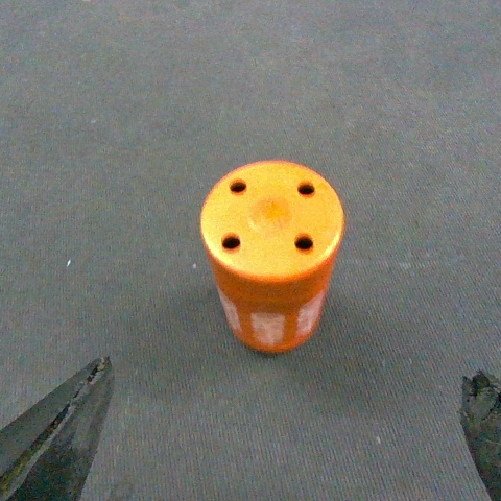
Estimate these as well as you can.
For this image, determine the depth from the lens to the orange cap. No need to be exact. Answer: 5 inches.
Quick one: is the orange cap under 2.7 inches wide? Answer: Yes.
